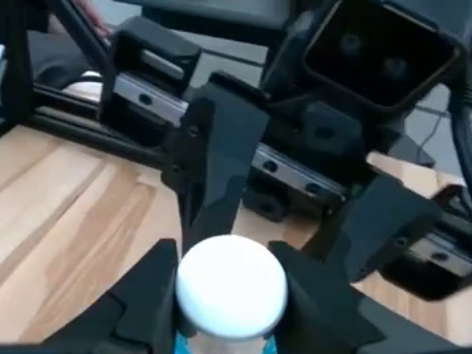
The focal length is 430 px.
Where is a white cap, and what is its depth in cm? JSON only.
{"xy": [230, 280], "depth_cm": 8.3}
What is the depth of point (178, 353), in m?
0.094
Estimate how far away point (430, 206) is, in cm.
15.5
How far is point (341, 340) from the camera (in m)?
0.062
